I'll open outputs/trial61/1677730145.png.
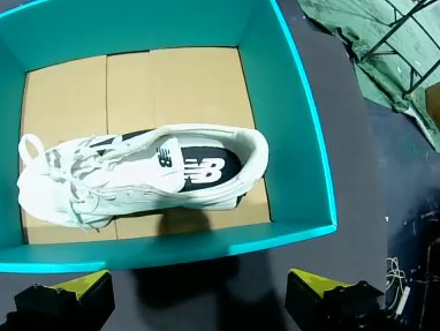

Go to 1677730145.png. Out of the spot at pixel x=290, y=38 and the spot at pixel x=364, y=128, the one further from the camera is the spot at pixel x=364, y=128.
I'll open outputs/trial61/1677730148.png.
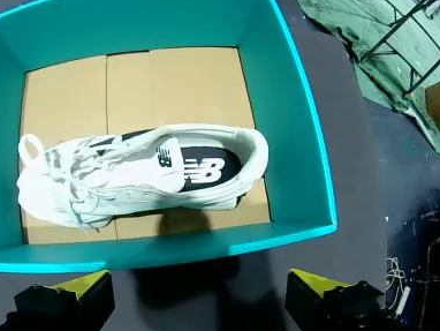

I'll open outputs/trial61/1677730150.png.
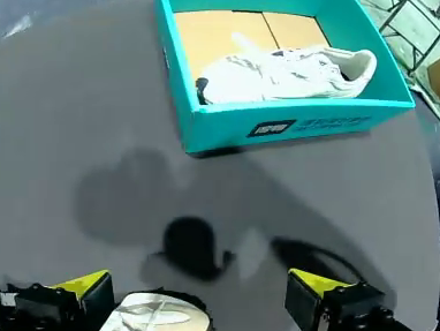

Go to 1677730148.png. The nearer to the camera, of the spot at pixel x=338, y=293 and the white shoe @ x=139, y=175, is the spot at pixel x=338, y=293.
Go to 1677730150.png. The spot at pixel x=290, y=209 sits 363 millimeters from the camera.
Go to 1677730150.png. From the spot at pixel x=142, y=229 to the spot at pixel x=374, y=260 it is 425 millimeters.
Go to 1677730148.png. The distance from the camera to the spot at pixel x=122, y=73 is 325 millimeters.
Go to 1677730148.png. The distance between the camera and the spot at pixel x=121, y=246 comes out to 225 millimeters.
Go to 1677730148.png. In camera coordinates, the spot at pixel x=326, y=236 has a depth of 360 millimeters.
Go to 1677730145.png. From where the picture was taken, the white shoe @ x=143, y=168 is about 223 millimeters away.
